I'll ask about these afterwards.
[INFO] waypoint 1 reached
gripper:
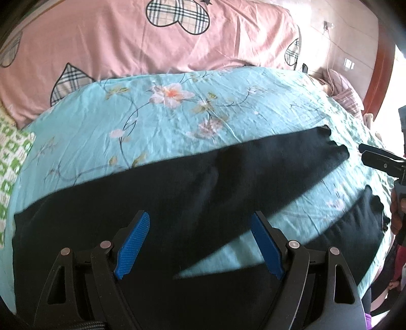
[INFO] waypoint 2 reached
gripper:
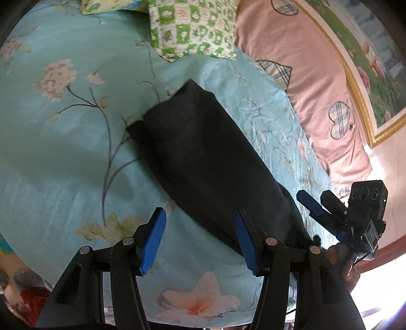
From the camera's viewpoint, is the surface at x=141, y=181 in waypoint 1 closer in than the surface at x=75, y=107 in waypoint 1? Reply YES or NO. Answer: YES.
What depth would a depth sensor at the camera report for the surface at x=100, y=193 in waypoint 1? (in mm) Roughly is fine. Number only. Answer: 188
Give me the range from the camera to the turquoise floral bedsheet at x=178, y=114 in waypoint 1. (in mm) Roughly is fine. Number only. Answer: 313
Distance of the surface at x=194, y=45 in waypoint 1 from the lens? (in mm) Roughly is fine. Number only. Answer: 375
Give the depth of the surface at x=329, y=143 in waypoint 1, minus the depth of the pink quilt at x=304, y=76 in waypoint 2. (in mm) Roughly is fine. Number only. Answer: -185
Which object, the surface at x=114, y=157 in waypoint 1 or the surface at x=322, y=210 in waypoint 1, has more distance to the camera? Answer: surface at x=114, y=157 in waypoint 1
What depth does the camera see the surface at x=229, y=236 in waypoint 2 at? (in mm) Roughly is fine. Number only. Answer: 165
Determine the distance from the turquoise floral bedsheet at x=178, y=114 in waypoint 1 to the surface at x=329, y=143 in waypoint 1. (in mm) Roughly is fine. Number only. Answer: 333
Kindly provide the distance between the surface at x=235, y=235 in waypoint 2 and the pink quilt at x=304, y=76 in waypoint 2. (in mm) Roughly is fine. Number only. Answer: 636
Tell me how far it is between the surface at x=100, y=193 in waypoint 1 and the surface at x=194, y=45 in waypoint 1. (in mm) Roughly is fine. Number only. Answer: 476
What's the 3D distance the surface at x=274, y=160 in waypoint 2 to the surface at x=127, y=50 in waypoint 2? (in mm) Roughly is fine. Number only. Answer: 375
